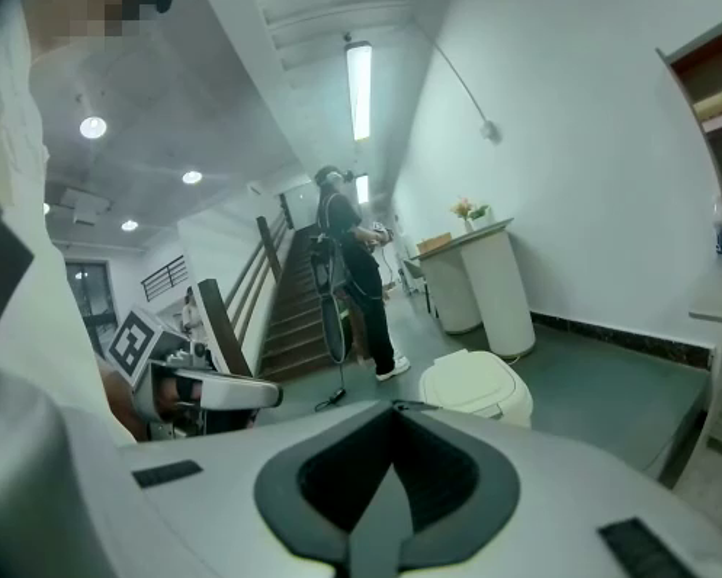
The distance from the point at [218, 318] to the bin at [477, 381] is 2.82 metres.
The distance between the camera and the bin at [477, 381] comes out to 0.45 metres.
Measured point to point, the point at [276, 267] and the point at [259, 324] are 1.73 metres apart.
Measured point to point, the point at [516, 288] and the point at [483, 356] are 0.81 metres apart.
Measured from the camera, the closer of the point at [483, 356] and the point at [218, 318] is the point at [483, 356].
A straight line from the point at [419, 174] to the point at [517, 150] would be 1.89 metres long.
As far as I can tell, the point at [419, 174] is 2.75 metres from the camera.
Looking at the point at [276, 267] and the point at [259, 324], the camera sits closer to the point at [259, 324].
